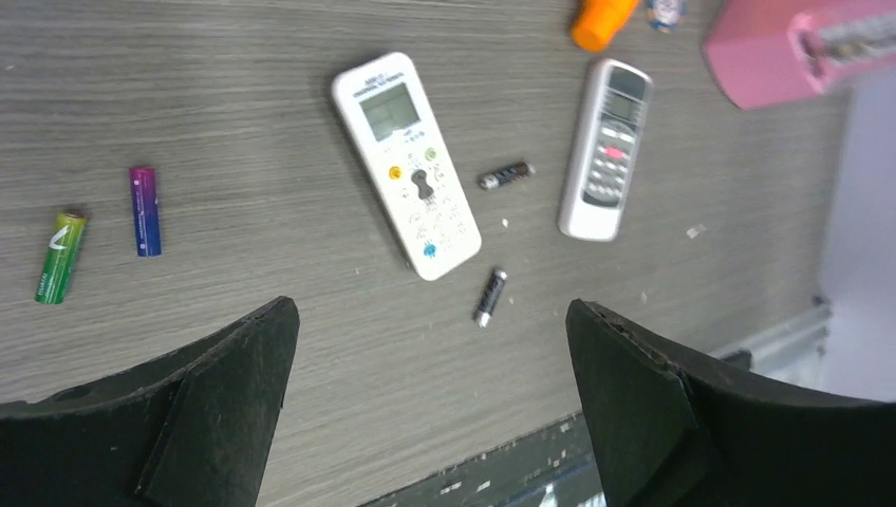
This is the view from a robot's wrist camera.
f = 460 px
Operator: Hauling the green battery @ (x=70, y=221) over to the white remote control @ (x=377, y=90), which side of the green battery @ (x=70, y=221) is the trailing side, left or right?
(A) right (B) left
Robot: (B)
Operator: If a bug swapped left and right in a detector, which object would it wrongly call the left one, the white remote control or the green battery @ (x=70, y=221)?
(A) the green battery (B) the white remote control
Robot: (B)
